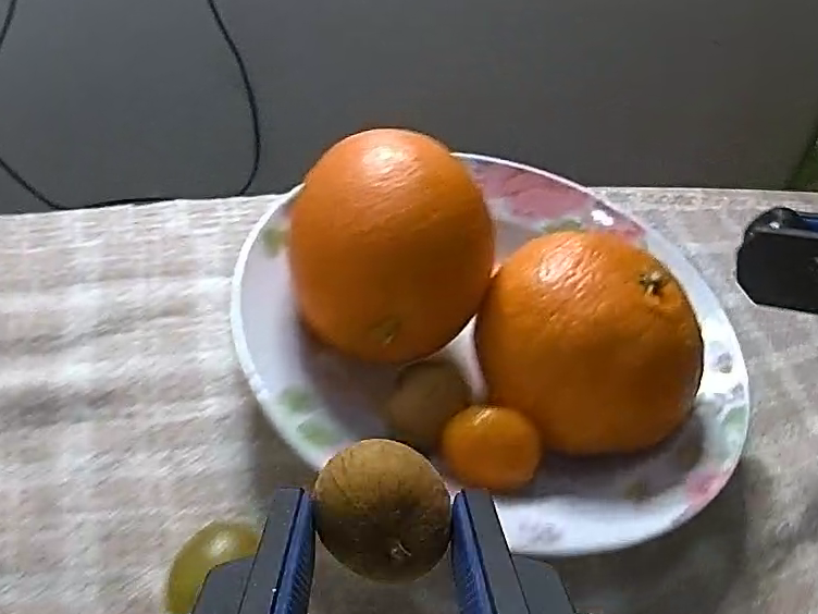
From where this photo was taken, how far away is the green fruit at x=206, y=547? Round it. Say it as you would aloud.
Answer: Fifteen centimetres
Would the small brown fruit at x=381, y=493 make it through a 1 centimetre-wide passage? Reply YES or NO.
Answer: NO
